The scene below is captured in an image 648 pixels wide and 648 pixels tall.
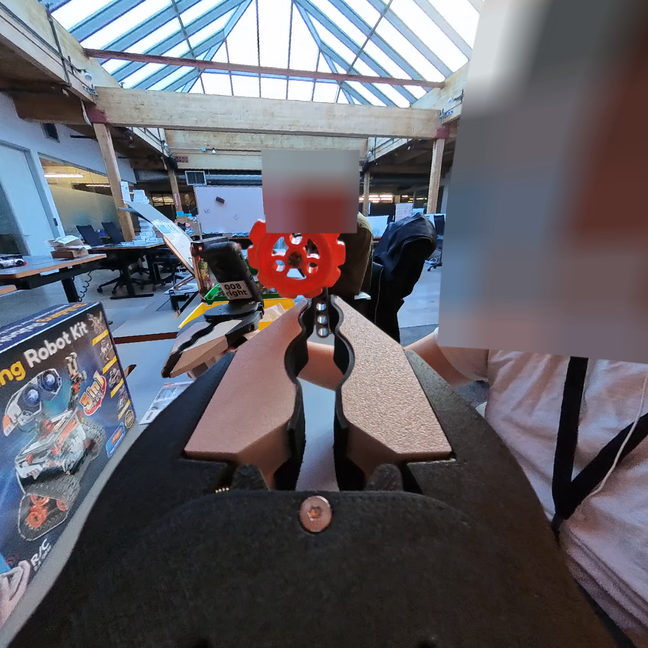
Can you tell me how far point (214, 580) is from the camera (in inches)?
1.67

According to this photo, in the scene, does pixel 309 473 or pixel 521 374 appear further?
pixel 309 473

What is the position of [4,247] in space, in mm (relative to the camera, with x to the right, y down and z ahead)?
(-5140, -1231, 4379)

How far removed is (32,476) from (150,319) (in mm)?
846

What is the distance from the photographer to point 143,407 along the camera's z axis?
532 millimetres

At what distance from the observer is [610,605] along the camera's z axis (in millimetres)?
256

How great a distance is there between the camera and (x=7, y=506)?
0.253 metres

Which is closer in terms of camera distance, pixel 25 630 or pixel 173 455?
pixel 25 630

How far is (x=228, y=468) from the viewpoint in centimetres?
6.2

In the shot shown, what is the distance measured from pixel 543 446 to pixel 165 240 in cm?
145.8

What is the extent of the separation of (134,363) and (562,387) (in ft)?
2.805

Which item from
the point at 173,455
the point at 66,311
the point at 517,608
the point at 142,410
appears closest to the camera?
the point at 517,608

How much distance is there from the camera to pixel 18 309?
3435 millimetres

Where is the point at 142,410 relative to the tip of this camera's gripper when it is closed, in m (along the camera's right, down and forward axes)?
(-0.346, 0.180, 0.366)

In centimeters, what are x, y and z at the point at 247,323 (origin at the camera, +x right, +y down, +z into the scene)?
(-9.0, 0.0, 31.9)

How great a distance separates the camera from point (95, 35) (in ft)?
15.586

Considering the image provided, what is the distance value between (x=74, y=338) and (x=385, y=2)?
23.819ft

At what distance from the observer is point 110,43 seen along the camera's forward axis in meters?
4.936

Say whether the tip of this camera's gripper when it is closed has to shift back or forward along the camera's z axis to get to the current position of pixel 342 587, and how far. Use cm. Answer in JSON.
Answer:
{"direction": "back", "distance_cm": 11.1}

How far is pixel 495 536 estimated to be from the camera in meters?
0.050

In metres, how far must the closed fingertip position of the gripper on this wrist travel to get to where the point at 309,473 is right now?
0.325

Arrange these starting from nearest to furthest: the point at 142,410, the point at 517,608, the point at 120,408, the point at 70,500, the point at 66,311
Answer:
the point at 517,608, the point at 70,500, the point at 66,311, the point at 120,408, the point at 142,410

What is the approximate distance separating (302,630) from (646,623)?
398mm

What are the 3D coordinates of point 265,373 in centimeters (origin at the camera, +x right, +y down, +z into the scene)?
(-1.9, 1.6, 8.7)

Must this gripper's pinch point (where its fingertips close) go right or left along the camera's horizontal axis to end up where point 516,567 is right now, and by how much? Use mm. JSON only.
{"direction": "right", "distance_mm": 31}

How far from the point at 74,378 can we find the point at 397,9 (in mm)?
7317

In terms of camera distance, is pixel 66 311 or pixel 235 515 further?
pixel 66 311
